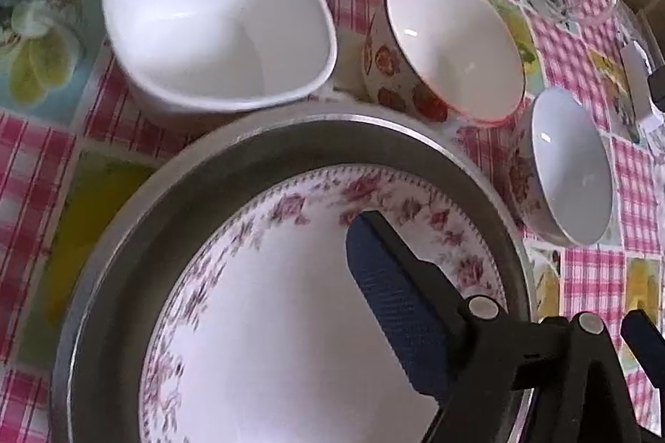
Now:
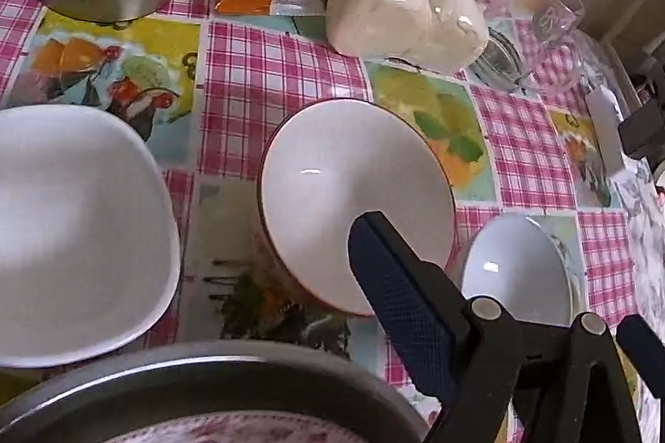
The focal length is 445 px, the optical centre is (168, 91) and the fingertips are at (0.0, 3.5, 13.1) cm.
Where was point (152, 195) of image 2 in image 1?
[311, 2]
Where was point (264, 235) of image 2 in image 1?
[393, 43]
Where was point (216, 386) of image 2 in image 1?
[370, 145]
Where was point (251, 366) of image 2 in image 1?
[396, 134]
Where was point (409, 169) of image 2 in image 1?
[488, 36]
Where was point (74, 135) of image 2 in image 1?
out of view
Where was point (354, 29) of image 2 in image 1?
out of view
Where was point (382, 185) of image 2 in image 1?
[467, 48]
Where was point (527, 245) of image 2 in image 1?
[576, 127]
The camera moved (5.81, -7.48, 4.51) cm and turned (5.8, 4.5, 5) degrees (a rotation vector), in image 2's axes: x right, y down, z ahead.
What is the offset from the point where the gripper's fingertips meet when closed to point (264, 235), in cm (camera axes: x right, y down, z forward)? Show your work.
Match in image 1: (393, 43)
Lens distortion: too large to triangulate
Depth ≈ 17.8 cm
Right of the camera ≈ 4.1 cm
Down from the camera ≈ 6.1 cm
From the fingertips = (right, down, depth) − fingertips = (4.1, 6.1, 17.8) − (0.0, 3.5, 13.1) = (4.1, 2.6, 4.7) cm
If I closed now, would that point be between the fingertips? no
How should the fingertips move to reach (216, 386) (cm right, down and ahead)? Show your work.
Match in image 1: (370, 145)
Lens distortion: too large to triangulate
Depth ≈ 13.7 cm
Right of the camera ≈ 1.8 cm
Down from the camera ≈ 10.9 cm
From the fingertips = (right, down, depth) − fingertips = (1.8, 10.9, 13.7) − (0.0, 3.5, 13.1) = (1.8, 7.4, 0.6) cm
If I closed now, would that point be between the fingertips? no
